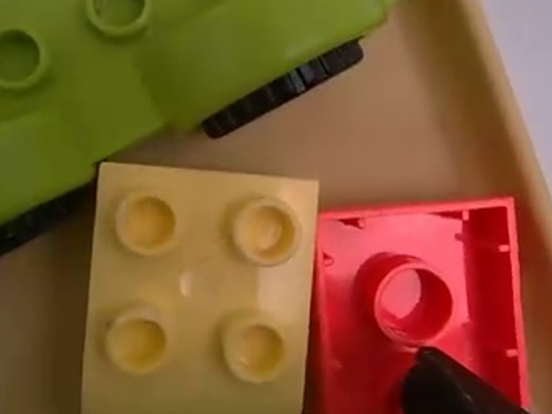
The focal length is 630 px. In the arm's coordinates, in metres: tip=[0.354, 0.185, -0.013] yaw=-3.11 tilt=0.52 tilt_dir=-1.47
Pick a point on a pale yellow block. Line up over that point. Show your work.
Pale yellow block: pixel (196, 349)
Where the gripper would land: (196, 382)
Error right in the image ≈ 0.000 m
Error up in the image ≈ 0.007 m
Image right, in the arm's axes = (cos(yaw), sin(yaw)) = (cos(-3.11), sin(-3.11)) = (-1.000, -0.032)
Image up, in the arm's axes = (-sin(yaw), cos(yaw)) = (0.032, -1.000)
Move = error right × image right + error up × image up = 0.000 × (-1.000, -0.032) + 0.007 × (0.032, -1.000) = (0.000, -0.007) m
Target = tip + move = (0.354, 0.185) + (0.000, -0.007) = (0.354, 0.178) m
Distance to move = √(0.000² + (-0.007)²) = 0.007 m
Lined up before the move (within 0.02 m)? 0.007 < 0.02, so yes
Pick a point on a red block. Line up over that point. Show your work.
Red block: pixel (413, 276)
Where the gripper would land: (196, 382)
Error right in the image ≈ 0.034 m
Error up in the image ≈ 0.015 m
Image right, in the arm's axes = (cos(yaw), sin(yaw)) = (cos(-3.11), sin(-3.11)) = (-1.000, -0.032)
Image up, in the arm's axes = (-sin(yaw), cos(yaw)) = (0.032, -1.000)
Move = error right × image right + error up × image up = 0.034 × (-1.000, -0.032) + 0.015 × (0.032, -1.000) = (-0.034, -0.016) m
Target = tip + move = (0.354, 0.185) + (-0.034, -0.016) = (0.320, 0.169) m
Distance to move = √((-0.034)² + (-0.016)²) = 0.038 m
Lined up before the move (within 0.02 m)? 0.038 ≥ 0.02, so no
